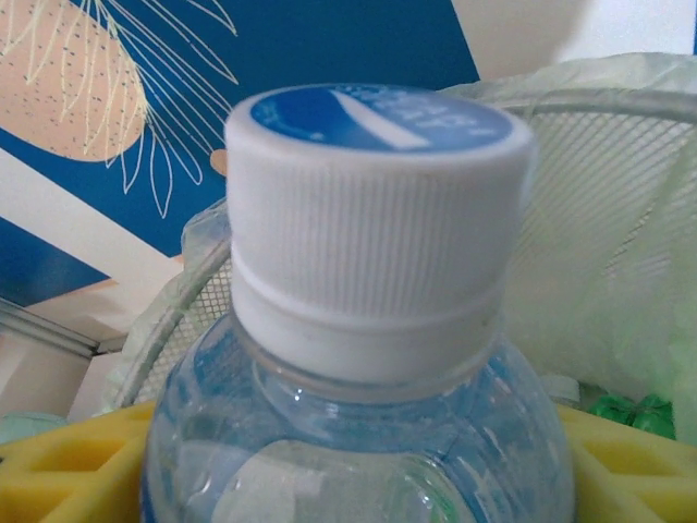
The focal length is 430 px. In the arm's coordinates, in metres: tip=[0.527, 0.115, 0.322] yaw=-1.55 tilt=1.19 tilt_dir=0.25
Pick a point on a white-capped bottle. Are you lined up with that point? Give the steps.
White-capped bottle: pixel (370, 272)
Where the gripper would land if lowered straight down: (352, 414)
Error right in the image ≈ 0.027 m
Error up in the image ≈ 0.002 m
Image right, in the arm's axes = (cos(yaw), sin(yaw)) = (cos(-1.55), sin(-1.55)) = (0.021, -1.000)
Image up, in the arm's axes = (-sin(yaw), cos(yaw)) = (1.000, 0.021)
Move = error right * image right + error up * image up = 0.027 * (0.021, -1.000) + 0.002 * (1.000, 0.021) = (0.003, -0.027) m
Target = tip + move = (0.527, 0.115) + (0.003, -0.027) = (0.530, 0.088) m
Distance to move = sqrt(0.003^2 + (-0.027)^2) = 0.027 m
Lined up (within 0.02 m)? 0.027 >= 0.02, so no
